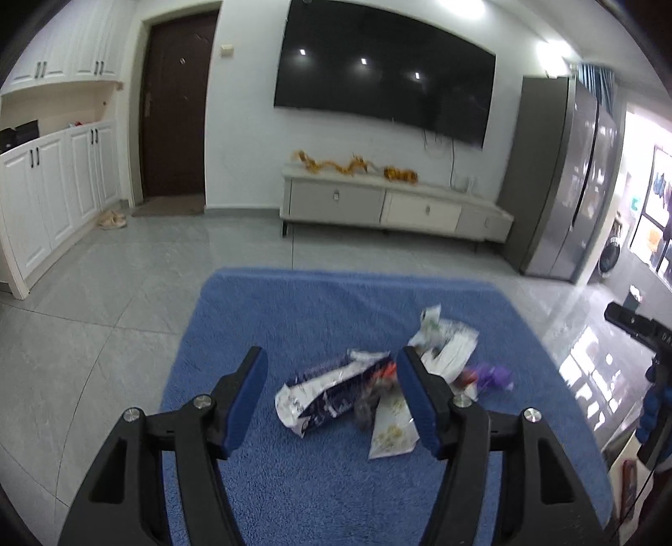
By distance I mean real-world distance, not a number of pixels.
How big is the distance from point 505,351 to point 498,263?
1846 millimetres

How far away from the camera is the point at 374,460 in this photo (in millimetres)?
210

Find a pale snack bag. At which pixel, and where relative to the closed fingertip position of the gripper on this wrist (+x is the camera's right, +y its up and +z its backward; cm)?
(392,433), offset (5.7, -10.6, -7.9)

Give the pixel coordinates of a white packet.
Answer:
[445,340]

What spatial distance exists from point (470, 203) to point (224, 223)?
1.820 m

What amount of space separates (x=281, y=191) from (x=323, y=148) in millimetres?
421

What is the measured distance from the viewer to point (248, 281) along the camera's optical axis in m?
0.411

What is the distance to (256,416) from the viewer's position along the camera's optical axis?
0.233 metres

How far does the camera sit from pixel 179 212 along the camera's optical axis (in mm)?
1811

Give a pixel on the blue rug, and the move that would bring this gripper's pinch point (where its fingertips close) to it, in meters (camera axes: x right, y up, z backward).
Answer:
(336,303), offset (0.006, 0.005, -0.270)

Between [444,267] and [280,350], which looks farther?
[444,267]

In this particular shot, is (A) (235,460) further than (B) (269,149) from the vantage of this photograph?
No

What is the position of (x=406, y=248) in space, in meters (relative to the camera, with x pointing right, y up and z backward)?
(0.520, 0.250, -1.742)

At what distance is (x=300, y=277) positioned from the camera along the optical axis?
17.24 inches

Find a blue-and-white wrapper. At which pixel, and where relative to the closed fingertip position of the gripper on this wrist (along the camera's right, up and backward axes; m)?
(324, 399), offset (-0.008, -0.079, -0.104)

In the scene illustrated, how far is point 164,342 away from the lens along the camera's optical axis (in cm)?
81.0

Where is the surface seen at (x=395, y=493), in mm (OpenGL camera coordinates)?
(60, -199, -179)

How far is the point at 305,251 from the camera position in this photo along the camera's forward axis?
150.5 cm

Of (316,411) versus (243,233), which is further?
(243,233)

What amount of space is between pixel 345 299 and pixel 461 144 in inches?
75.64

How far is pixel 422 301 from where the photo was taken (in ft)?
1.430
